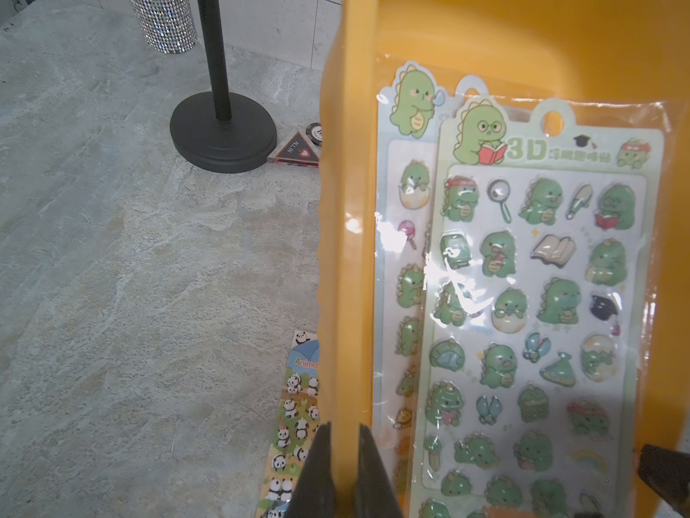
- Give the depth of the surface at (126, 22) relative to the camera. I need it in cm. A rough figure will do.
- 40 centimetres.
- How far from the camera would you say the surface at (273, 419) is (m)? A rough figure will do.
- 0.20 metres.
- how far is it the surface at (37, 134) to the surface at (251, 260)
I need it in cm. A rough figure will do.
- 24 centimetres.
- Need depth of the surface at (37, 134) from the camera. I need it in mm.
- 284 millimetres.
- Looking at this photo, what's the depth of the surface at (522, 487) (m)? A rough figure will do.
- 0.13 metres.
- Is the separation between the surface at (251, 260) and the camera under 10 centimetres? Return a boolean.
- False
